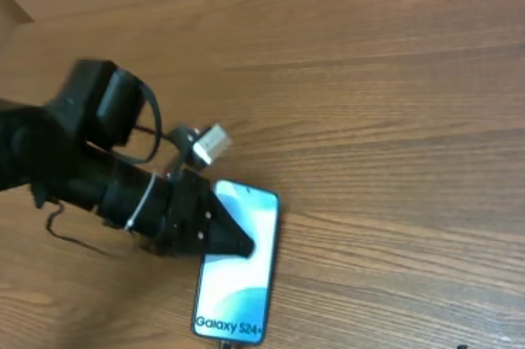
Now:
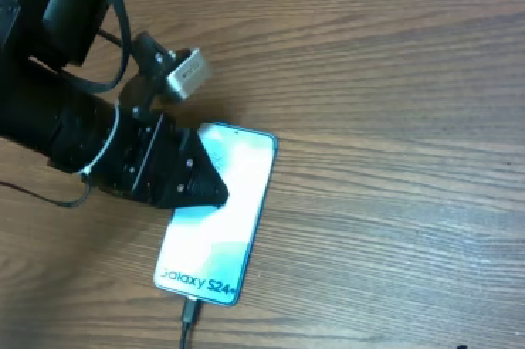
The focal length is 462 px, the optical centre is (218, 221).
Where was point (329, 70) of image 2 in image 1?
[369, 165]
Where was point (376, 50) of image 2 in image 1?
[410, 151]
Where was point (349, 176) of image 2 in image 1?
[382, 255]
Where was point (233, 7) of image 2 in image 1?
[289, 110]
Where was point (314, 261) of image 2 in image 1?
[347, 328]
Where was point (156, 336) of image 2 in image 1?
out of view
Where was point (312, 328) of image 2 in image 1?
out of view
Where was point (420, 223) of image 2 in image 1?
[445, 300]
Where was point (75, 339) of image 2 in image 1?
out of view
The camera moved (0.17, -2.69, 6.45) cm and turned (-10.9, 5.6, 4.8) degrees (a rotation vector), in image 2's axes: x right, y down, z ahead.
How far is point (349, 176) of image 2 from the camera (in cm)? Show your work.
Match in image 1: (382, 255)
Lens distortion: small
Corrected for the turn = (382, 255) rotated by (10.9, -5.6, -4.8) degrees = (332, 155)
Disparity in y = 155 - 176 = -21 px
Pixels from centre = 155 - 221 = -66 px
Depth = (focal length * move down - pixels from centre * move ahead) / disparity = (462 * (-2.69) - (-66) * 6.45) / (-21) = (-1242.78 - (-425.7)) / (-21) = -817.08 / (-21) = 38.9 cm
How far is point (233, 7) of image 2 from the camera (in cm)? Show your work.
Match in image 1: (289, 110)
Lens distortion: small
Corrected for the turn = (289, 110) rotated by (10.9, -5.6, -4.8) degrees = (233, 9)
Disparity in y = 9 - 7 = 2 px, too small to triangulate
Depth ~ 47.7 cm
